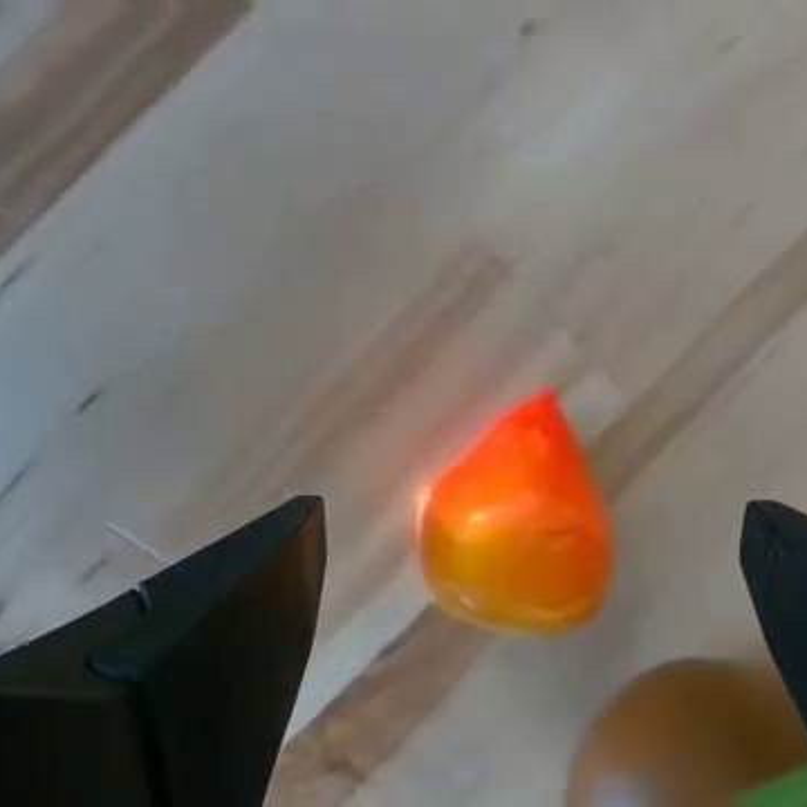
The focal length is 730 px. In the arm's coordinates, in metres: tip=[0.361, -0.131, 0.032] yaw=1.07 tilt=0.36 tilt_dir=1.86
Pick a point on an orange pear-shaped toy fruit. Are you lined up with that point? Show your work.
Orange pear-shaped toy fruit: at (516, 548)
Going straight down, the gripper lands at: (530, 535)
Offset right in the image ≈ -0.005 m
Offset up in the image ≈ 0.001 m
Image right, in the arm's axes = (cos(yaw), sin(yaw)) = (cos(1.07), sin(1.07)) = (0.480, 0.877)
Image up, in the arm's axes = (-sin(yaw), cos(yaw)) = (-0.877, 0.480)
Move = offset right · image right + offset up · image up = -0.005 · (0.480, 0.877) + 0.001 · (-0.877, 0.480) = (-0.003, -0.004) m
Goal = tip + move = (0.361, -0.131) + (-0.003, -0.004) = (0.358, -0.135) m
Distance to move = √((-0.003)² + (-0.004)²) = 0.005 m
Lined up (within 0.02 m)? 0.005 < 0.02, so yes
